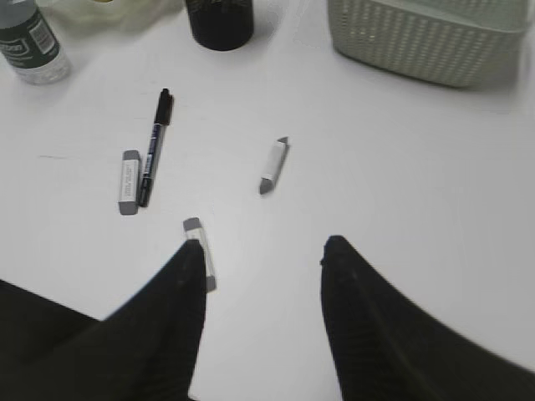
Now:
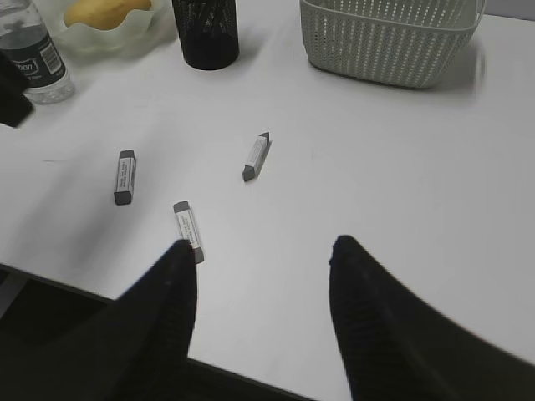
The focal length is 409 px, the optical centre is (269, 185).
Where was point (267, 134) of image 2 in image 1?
[285, 138]
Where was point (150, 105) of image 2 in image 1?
[155, 93]
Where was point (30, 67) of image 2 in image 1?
[19, 47]
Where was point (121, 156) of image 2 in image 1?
[125, 157]
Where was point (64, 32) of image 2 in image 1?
[57, 3]
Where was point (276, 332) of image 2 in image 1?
[291, 372]
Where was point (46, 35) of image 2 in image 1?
[35, 11]
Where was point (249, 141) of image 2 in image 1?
[265, 147]
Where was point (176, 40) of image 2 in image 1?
[183, 10]
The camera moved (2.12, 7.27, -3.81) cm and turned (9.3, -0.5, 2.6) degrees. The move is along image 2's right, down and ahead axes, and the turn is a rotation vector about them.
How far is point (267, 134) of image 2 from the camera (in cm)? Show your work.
Match in image 1: (285, 138)
Lens distortion: small
Without the rotation = (285, 138) rotated by (-9.3, 0.5, -2.6) degrees = (288, 204)
Shift in y = 204 - 134 = 70 px
Pixels from centre = 204 - 185 = 19 px
Depth = (focal length * move down - pixels from centre * move ahead) / shift = (409 * 7.27 - 19 * (-3.81)) / 70 = (2973.43 - (-72.39)) / 70 = 3045.82 / 70 = 43.5 cm
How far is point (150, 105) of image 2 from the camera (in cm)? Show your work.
Match in image 1: (155, 93)
Lens distortion: small
Without the rotation = (155, 93) rotated by (-9.3, 0.5, -2.6) degrees = (159, 166)
Shift in y = 166 - 105 = 61 px
Pixels from centre = 166 - 185 = -19 px
Depth = (focal length * move down - pixels from centre * move ahead) / shift = (409 * 7.27 - (-19) * (-3.81)) / 61 = (2973.43 - 72.39) / 61 = 2901.04 / 61 = 47.6 cm
